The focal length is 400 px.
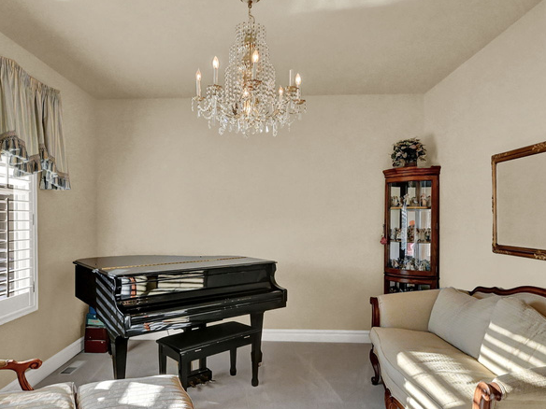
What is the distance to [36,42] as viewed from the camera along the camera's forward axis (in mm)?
2969

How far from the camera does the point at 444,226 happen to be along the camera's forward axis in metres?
4.04

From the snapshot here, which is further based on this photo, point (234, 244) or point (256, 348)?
point (234, 244)

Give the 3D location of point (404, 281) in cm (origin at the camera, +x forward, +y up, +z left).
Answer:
(410, -79, -130)

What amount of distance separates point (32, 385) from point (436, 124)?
4.41 m

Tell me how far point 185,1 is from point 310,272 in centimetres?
294

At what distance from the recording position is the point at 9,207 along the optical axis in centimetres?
291

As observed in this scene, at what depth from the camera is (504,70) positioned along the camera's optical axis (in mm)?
3105

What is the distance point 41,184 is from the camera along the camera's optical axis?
3.21 meters

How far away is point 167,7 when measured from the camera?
2548 millimetres

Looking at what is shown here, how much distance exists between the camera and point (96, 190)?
169 inches

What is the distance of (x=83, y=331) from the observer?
4.00m

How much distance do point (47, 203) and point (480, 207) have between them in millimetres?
3661

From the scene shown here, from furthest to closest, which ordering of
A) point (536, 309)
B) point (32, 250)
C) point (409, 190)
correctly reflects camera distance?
1. point (409, 190)
2. point (32, 250)
3. point (536, 309)

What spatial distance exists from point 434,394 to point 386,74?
281 cm

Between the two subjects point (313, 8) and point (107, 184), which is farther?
point (107, 184)

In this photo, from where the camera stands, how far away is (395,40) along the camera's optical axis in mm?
3160

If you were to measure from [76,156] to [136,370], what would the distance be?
7.04 ft

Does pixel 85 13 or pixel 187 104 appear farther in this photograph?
pixel 187 104

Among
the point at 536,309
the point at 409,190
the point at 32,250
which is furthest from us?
the point at 409,190

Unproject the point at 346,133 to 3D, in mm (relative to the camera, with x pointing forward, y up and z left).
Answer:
(4472, 753, -774)

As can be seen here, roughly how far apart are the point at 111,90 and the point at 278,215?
7.18ft

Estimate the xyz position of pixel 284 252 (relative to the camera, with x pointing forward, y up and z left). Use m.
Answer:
(4.41, -0.54, -0.11)
